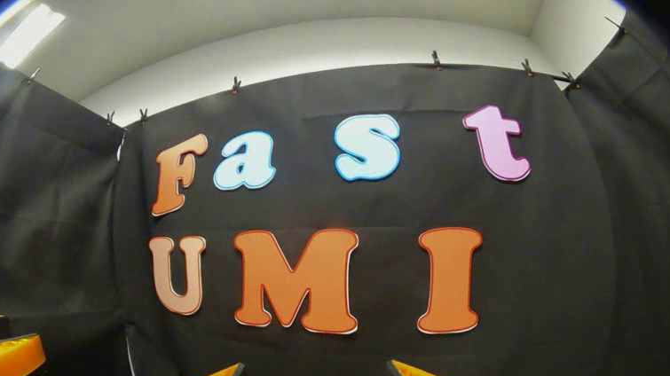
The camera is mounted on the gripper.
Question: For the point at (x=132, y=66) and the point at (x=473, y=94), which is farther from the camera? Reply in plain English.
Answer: From the camera's viewpoint, the farther of the point at (x=132, y=66) and the point at (x=473, y=94) is the point at (x=132, y=66).

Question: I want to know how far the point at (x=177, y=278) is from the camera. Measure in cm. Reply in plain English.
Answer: In this image, the depth of the point at (x=177, y=278) is roughly 81.2 centimetres.

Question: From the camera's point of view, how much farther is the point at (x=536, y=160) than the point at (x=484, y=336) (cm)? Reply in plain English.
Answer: Measured from the camera, the point at (x=536, y=160) sits behind the point at (x=484, y=336) by 13.0 centimetres.

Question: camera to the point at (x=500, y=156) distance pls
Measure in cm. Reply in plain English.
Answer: From the lens, the point at (x=500, y=156) is about 73.3 centimetres away.

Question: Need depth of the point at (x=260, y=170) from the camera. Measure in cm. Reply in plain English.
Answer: The point at (x=260, y=170) has a depth from the camera of 86.2 centimetres.

